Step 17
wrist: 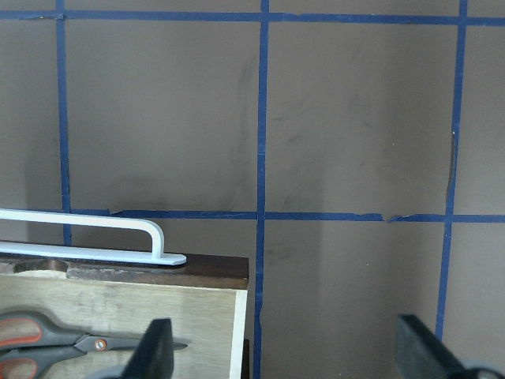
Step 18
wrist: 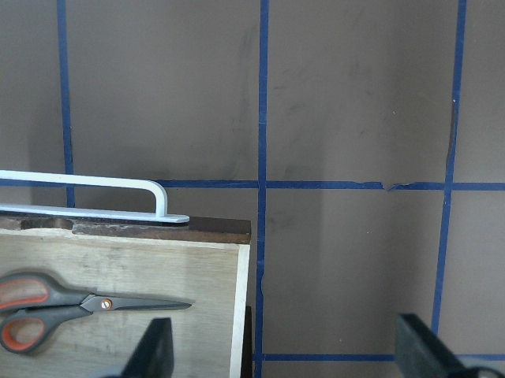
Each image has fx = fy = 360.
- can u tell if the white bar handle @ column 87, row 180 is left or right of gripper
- Left.
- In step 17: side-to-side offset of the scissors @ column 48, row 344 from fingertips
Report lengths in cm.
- Left: 20.5 centimetres.
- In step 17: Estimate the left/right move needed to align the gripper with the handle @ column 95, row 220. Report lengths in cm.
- Left: 14.6 centimetres.
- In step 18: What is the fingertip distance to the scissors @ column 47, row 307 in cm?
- About 29.1 centimetres.
